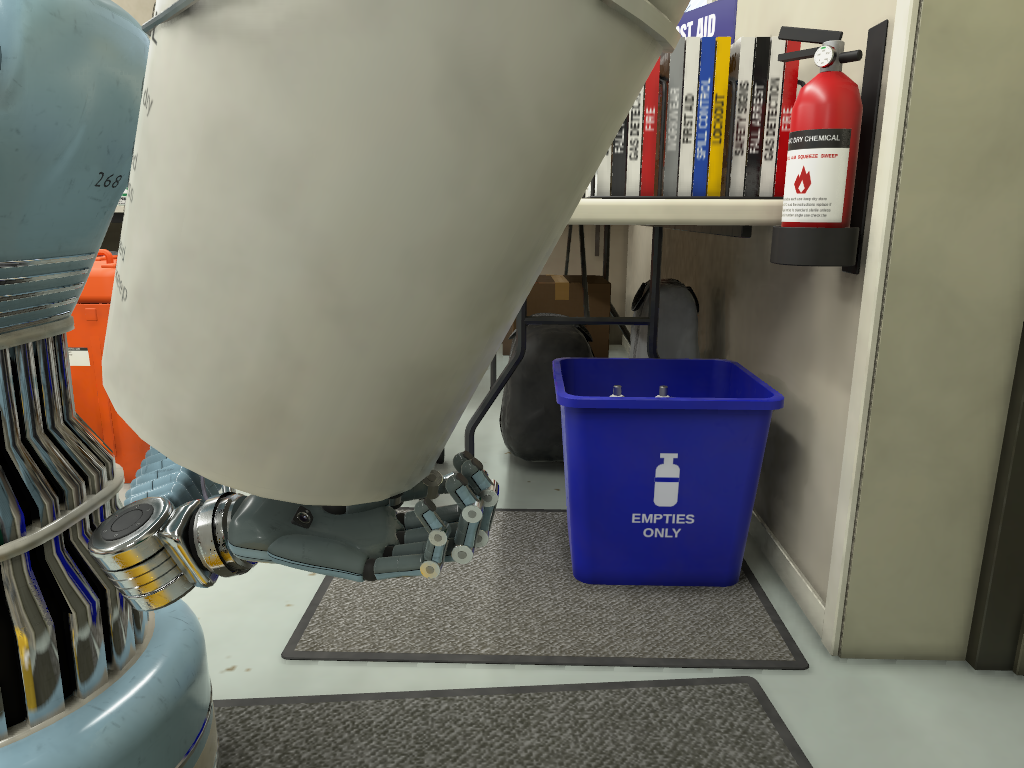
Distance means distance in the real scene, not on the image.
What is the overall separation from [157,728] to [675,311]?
152.5 centimetres

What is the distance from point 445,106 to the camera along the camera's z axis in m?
0.349

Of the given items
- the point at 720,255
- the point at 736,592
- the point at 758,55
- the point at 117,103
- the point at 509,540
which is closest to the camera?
the point at 117,103

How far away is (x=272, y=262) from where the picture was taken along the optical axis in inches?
15.04

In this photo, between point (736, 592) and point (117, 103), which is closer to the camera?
point (117, 103)

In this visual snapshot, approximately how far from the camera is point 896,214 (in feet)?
3.435

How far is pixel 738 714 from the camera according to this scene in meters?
1.074

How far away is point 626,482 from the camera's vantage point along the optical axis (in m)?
1.374

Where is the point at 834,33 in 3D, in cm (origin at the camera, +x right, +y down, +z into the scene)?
(49.7, -54.0, 110.3)

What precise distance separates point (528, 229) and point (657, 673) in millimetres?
972

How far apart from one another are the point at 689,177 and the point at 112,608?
3.707 ft

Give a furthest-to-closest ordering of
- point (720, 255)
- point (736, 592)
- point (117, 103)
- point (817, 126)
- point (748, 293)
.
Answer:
point (720, 255) → point (748, 293) → point (736, 592) → point (817, 126) → point (117, 103)

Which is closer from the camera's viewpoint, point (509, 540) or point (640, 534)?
point (640, 534)

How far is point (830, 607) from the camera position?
122.6 centimetres

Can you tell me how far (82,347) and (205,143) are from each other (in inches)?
70.93

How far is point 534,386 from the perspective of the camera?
2.040 metres

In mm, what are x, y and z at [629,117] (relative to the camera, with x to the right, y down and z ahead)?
(214, -486, 1307)

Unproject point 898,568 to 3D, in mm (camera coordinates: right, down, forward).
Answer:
(635, 303, 1177)

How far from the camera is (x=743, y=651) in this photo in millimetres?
1228

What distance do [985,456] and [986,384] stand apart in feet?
0.386

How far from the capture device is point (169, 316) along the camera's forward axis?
0.414 m

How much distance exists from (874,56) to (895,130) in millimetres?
166

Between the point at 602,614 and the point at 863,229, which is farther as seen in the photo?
the point at 602,614
